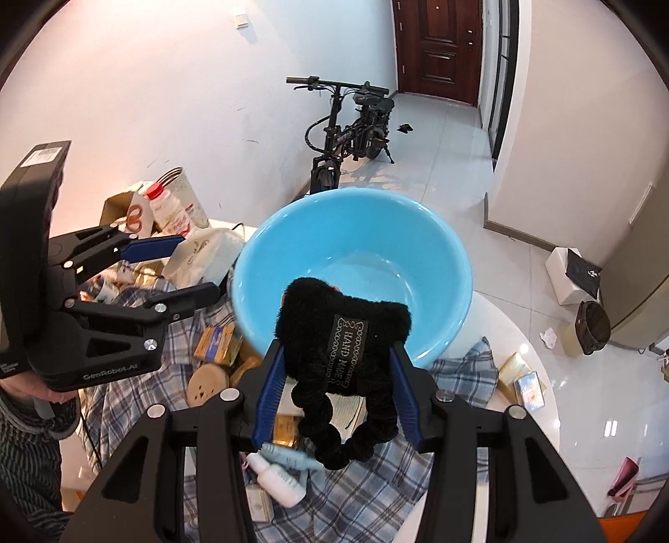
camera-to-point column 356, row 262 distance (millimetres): 446
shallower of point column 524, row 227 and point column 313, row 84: point column 313, row 84
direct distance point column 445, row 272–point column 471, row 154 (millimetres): 2224
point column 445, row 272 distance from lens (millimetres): 318
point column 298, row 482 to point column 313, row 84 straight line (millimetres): 1327
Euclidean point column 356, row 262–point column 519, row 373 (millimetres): 327
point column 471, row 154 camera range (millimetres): 1884
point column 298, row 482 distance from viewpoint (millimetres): 261
